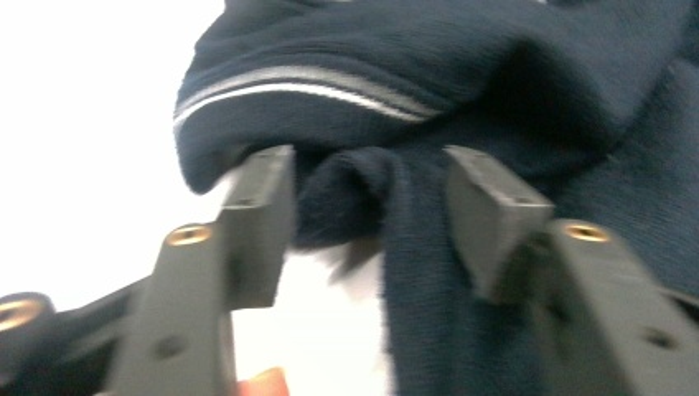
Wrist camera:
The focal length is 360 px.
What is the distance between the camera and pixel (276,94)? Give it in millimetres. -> 125
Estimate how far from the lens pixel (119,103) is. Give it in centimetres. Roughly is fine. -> 16
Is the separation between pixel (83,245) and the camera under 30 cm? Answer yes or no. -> Yes
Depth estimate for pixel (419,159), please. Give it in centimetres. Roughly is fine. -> 14
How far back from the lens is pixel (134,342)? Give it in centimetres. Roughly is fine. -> 5
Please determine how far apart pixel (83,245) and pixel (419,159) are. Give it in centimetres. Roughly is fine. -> 13
